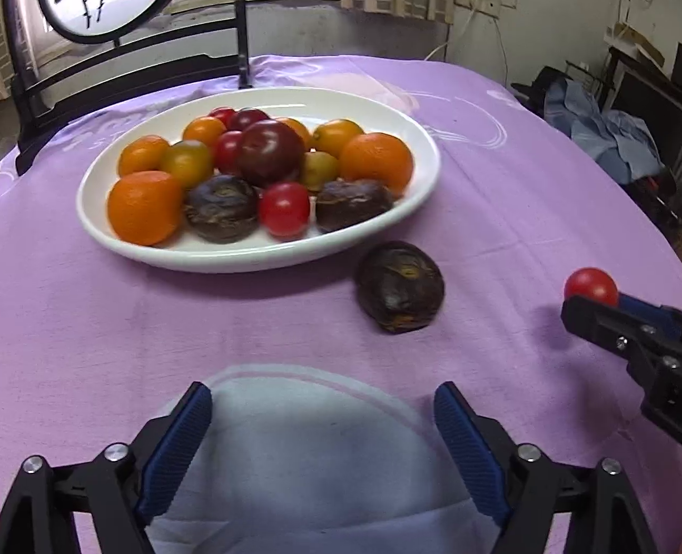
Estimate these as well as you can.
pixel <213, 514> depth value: 0.089 meters.
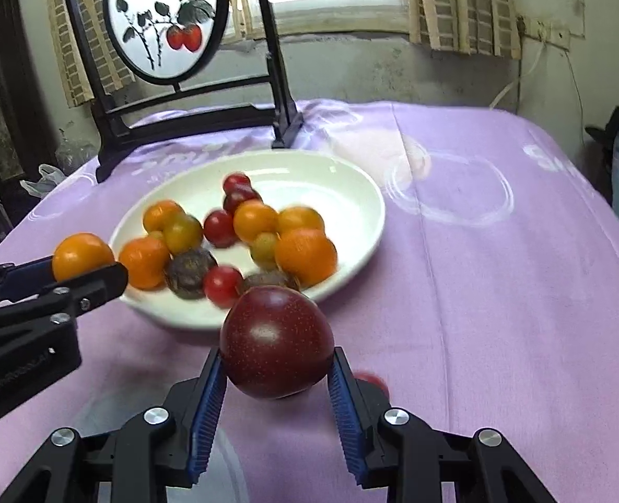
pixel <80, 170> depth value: 0.526 meters.
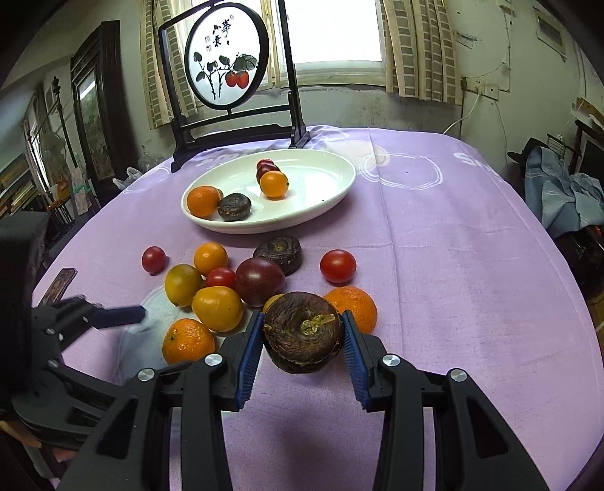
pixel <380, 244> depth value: 0.235 meters.
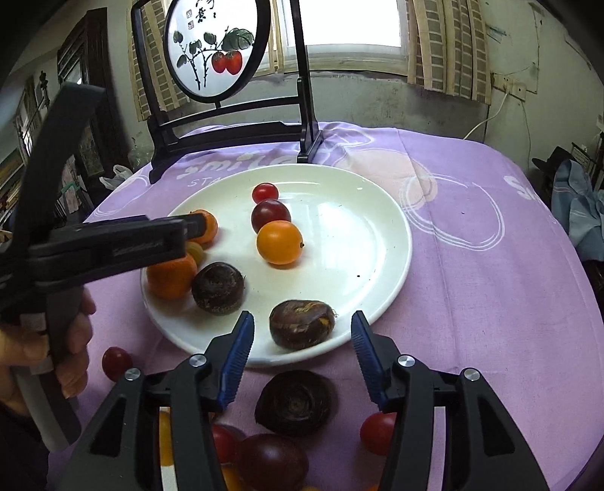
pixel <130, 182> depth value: 0.413 meters.
